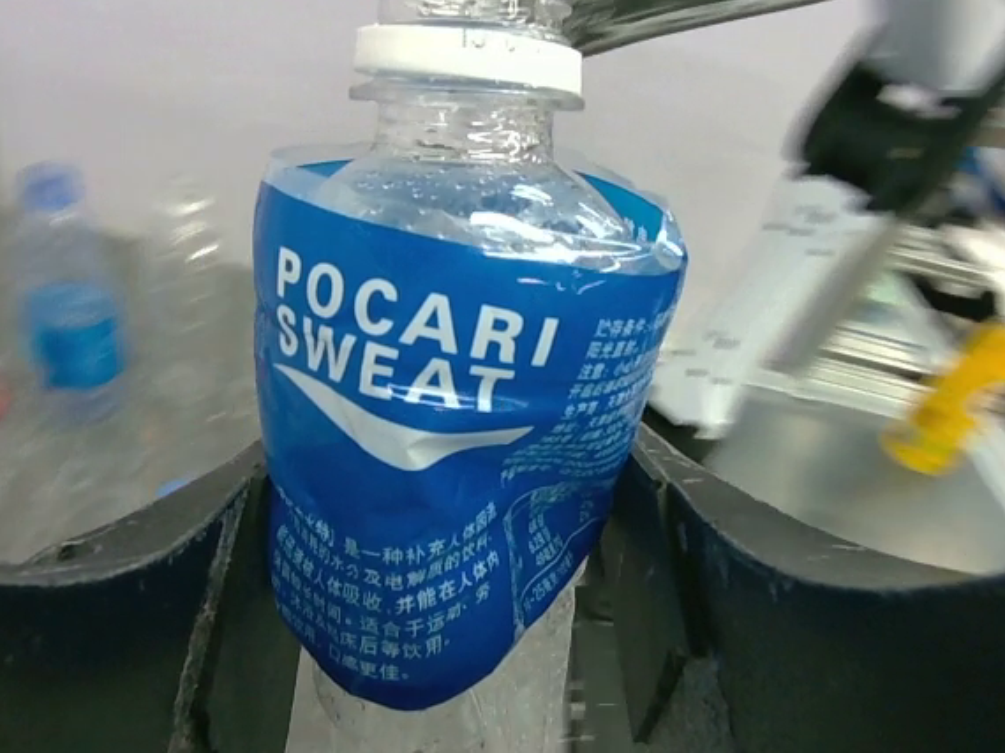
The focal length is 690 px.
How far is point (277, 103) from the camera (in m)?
0.731
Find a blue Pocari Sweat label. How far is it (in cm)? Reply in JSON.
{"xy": [452, 392], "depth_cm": 7.6}
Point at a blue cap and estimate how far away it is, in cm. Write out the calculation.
Location: (48, 184)
Endpoints: (50, 163), (50, 210)
Size in pixels = 210 - 163 = 47 px
Actual size ≈ 3.3 cm
Depth = focal length × actual size / size in pixels = 690 × 3.3 / 47 = 48.4 cm
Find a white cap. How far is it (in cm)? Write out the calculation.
Location: (390, 48)
Endpoints: (356, 43), (580, 67)
Size in pixels = √((580 - 356)² + (67 - 43)²) = 225 px
Actual size ≈ 2.8 cm
Depth = focal length × actual size / size in pixels = 690 × 2.8 / 225 = 8.6 cm
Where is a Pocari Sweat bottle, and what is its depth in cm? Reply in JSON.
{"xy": [468, 295], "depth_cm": 7.3}
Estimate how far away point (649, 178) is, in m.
0.750
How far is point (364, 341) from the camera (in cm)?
7.6
